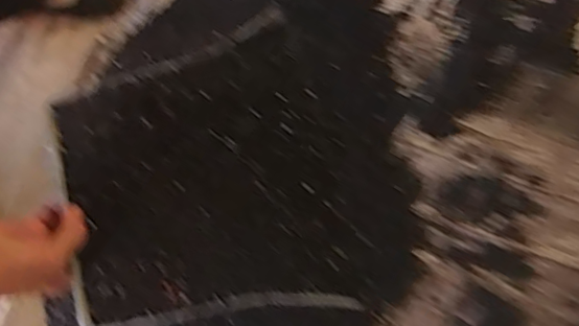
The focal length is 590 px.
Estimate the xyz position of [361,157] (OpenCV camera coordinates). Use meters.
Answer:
(0.109, -0.010, 0.903)

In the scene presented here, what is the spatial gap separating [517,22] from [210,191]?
69.6cm

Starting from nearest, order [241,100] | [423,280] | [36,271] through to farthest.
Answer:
[36,271]
[241,100]
[423,280]

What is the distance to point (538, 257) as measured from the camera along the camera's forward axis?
89.2 cm

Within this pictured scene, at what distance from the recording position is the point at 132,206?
0.493 m

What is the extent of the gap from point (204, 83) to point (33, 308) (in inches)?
21.12

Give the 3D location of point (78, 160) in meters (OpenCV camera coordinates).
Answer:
(-0.185, -0.003, 0.512)

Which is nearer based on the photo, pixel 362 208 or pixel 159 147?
pixel 159 147

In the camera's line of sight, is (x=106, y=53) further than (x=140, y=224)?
Yes

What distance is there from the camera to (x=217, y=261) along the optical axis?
47.4 centimetres

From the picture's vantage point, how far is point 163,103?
0.504 metres

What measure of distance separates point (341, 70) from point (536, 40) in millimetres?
323

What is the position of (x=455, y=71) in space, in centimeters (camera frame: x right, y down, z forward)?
(26.2, -14.6, 93.1)

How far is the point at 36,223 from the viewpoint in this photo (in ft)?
1.675

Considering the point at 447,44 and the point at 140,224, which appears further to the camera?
the point at 447,44

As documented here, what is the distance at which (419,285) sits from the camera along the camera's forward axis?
89.0 cm

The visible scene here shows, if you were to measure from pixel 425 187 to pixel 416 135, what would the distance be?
3.22 inches

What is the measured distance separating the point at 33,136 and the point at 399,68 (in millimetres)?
574

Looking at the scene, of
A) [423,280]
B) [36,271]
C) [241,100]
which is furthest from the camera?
[423,280]

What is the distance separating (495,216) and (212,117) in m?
0.568

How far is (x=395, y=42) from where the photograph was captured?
3.081 feet

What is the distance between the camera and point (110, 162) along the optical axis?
502mm

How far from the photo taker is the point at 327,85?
3.003 ft
